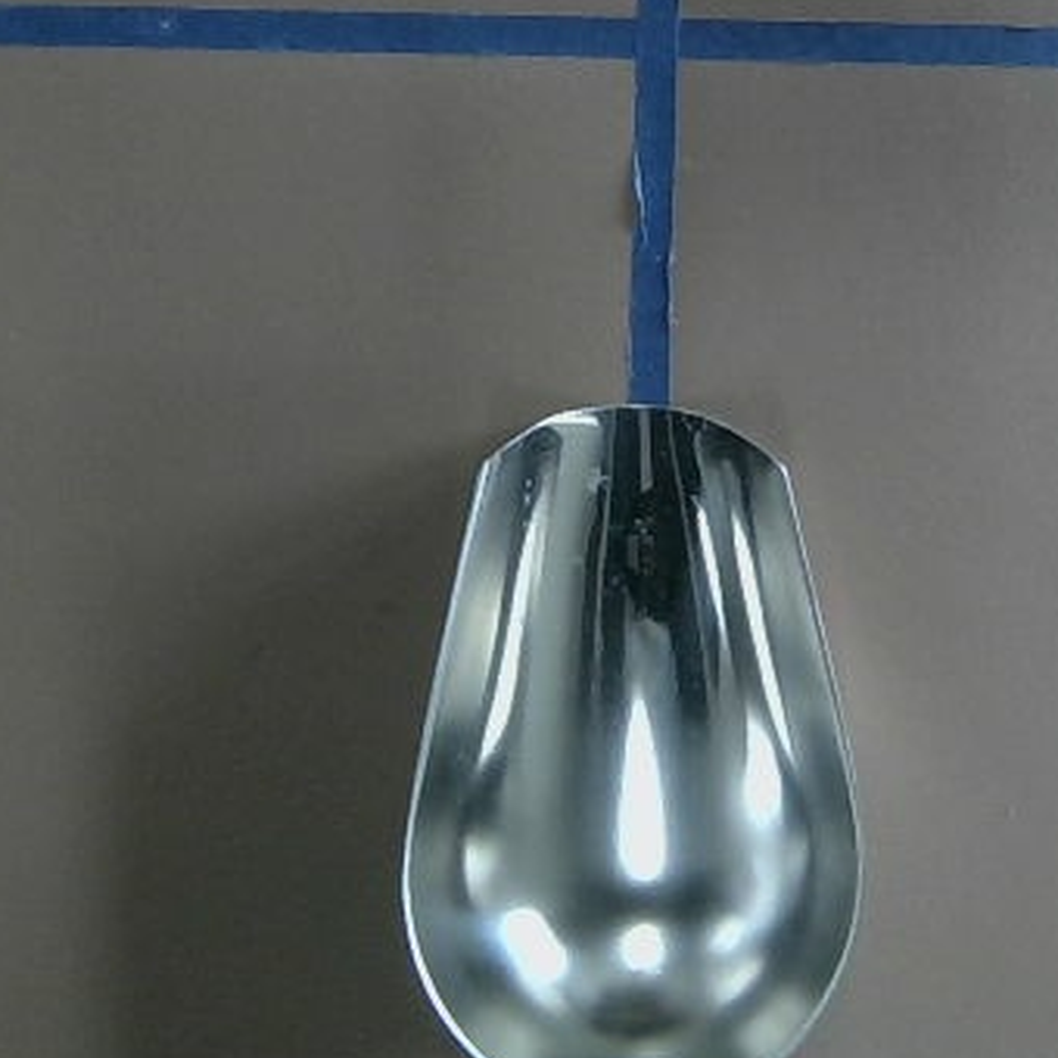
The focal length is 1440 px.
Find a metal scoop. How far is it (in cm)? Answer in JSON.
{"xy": [633, 823], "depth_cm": 31.8}
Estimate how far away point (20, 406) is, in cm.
34.4
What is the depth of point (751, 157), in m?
0.348
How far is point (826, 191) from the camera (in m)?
0.348
